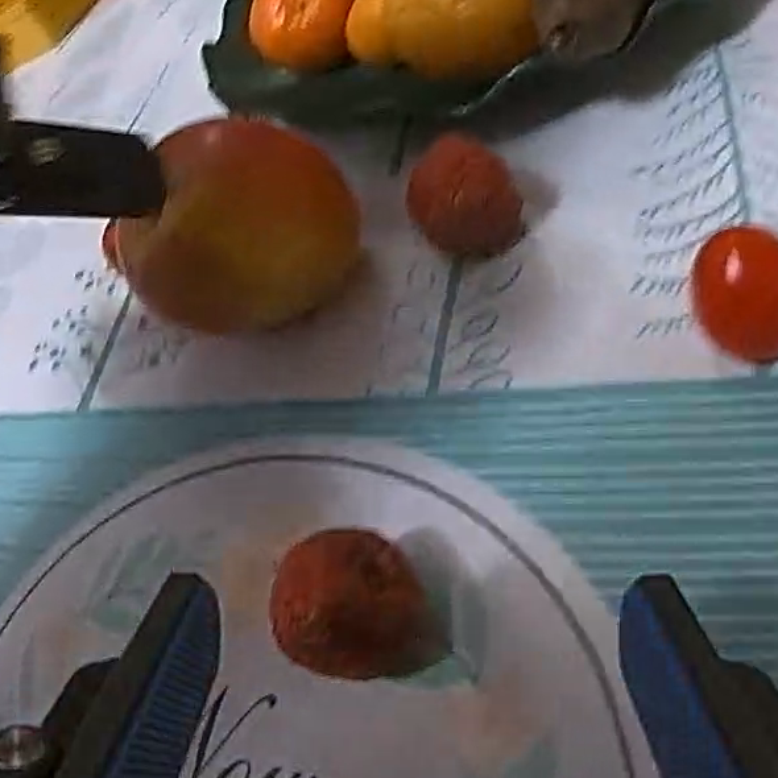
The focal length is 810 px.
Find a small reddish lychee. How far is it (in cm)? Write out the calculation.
Pixel: (347, 603)
Edge pixels: (268, 611), (432, 597)
Span in the image = √((432 - 268)² + (611 - 597)²) = 165 px
Physical span ≈ 3.3 cm
Distance = focal length × physical span / span in the image = 810 × 3.3 / 165 = 16.2 cm
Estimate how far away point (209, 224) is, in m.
0.199
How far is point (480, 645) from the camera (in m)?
0.160
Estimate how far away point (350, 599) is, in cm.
14.9
